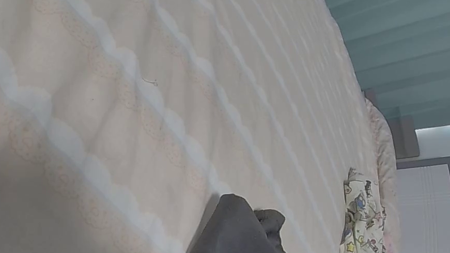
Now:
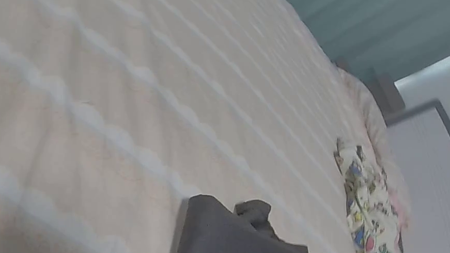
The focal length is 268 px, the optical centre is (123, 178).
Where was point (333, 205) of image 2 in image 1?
[332, 231]
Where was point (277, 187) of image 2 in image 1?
[290, 201]
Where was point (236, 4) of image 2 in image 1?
[291, 14]
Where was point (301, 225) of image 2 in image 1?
[302, 242]
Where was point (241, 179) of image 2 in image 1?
[264, 187]
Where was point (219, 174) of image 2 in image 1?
[248, 177]
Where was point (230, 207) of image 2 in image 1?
[253, 212]
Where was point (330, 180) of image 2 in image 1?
[335, 207]
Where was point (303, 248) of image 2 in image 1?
out of view
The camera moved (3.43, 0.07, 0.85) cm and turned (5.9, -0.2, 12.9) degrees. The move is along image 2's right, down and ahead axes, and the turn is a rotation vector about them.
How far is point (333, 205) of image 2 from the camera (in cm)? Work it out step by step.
Same point in image 1: (332, 231)
Lens distortion: too large to triangulate
Depth ≈ 42.2 cm
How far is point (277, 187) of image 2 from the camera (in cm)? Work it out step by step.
Same point in image 1: (290, 201)
Lens distortion: too large to triangulate
Depth ≈ 31.0 cm
